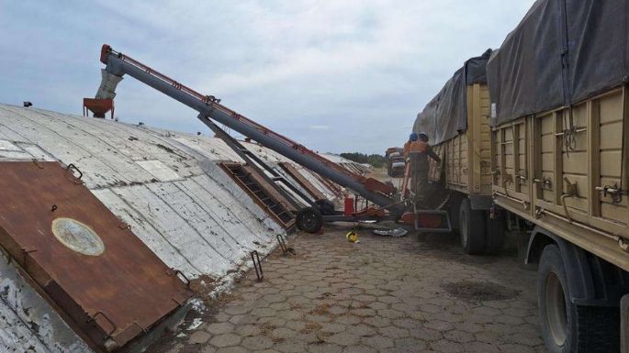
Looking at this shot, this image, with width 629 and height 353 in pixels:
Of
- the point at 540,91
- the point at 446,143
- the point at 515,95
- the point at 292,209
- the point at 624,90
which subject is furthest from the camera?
the point at 292,209

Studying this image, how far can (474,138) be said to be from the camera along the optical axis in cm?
705

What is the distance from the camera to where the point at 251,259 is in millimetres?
7648

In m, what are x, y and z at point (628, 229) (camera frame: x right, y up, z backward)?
(1.71, -0.29, -2.44)

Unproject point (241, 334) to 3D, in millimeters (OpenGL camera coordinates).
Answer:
(-778, -1672, -4746)

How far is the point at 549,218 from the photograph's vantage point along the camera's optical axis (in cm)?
388

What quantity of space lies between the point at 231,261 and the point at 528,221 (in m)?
4.34

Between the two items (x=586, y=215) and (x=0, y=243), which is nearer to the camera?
(x=586, y=215)

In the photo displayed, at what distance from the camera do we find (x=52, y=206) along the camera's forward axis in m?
4.69

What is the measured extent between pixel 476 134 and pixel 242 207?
16.6ft

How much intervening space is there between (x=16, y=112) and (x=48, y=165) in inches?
136

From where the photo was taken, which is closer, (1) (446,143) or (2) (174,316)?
(2) (174,316)

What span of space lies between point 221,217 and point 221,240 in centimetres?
89

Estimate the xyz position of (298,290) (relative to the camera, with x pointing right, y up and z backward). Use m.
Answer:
(-0.22, -1.58, -6.23)

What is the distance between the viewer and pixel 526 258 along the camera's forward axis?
4.54 metres

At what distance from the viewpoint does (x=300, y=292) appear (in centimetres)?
611

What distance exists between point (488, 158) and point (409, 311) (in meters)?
2.87

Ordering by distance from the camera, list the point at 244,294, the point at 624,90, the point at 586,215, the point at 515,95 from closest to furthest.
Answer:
the point at 624,90
the point at 586,215
the point at 515,95
the point at 244,294

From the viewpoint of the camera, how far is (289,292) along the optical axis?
20.2ft

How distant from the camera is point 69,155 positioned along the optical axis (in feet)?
21.5

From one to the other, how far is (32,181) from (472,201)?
5.95 m

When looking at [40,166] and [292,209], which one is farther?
[292,209]

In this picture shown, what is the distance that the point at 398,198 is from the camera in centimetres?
1178
